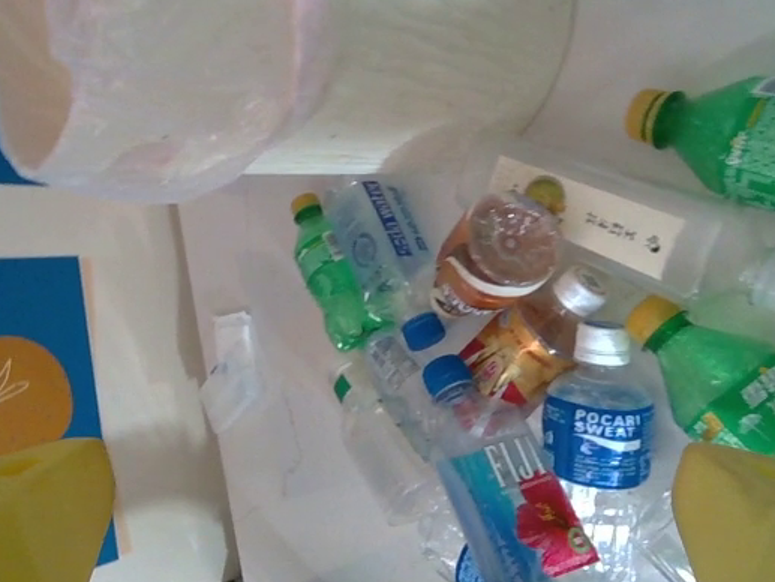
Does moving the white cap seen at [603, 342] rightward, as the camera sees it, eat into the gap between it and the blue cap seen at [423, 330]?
no
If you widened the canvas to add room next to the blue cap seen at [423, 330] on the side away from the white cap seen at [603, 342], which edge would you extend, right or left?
left
